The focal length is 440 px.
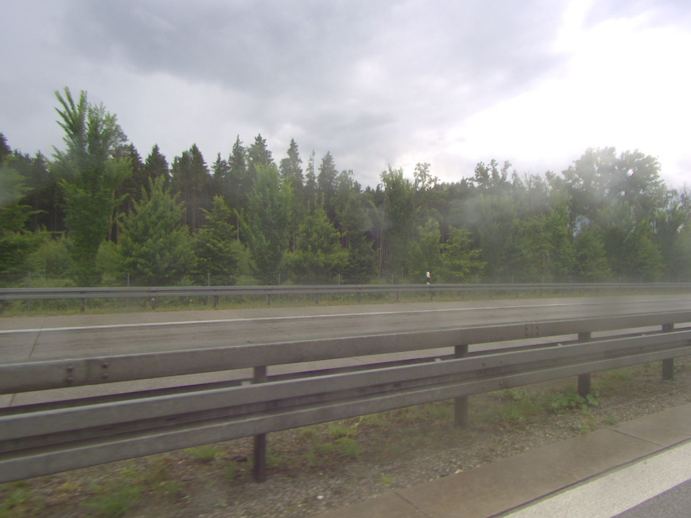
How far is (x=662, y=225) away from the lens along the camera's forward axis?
38091 mm

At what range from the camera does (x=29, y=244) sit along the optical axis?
15460mm

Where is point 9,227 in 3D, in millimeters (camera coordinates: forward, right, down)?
(15137, -11674, -1044)

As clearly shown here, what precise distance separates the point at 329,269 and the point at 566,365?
16946 mm

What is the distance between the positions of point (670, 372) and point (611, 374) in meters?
0.95

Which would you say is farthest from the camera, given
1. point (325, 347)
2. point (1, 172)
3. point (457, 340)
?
point (1, 172)

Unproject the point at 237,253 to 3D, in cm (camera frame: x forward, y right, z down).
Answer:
(1878, -462, -21)

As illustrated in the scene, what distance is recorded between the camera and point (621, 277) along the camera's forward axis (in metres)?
34.9

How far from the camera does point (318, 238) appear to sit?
68.7 feet

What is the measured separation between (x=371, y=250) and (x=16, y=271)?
14.9 metres

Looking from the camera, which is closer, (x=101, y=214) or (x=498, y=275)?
(x=101, y=214)

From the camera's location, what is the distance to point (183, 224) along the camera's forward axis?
58.2 feet

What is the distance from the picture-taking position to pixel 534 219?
2961 centimetres

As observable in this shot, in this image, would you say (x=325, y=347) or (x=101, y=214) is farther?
(x=101, y=214)

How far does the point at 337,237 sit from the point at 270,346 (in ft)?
60.7

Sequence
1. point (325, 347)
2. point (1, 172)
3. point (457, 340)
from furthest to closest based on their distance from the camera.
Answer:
point (1, 172) → point (457, 340) → point (325, 347)

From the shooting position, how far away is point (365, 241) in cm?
2347

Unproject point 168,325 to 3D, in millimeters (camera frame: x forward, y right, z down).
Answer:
(10396, -4199, 1510)

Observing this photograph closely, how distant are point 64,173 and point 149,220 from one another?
3.31m

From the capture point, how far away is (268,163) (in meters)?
19.6

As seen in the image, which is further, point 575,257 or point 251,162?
point 575,257

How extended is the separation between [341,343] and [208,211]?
16672 millimetres

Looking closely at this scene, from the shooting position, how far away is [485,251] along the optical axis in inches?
1075
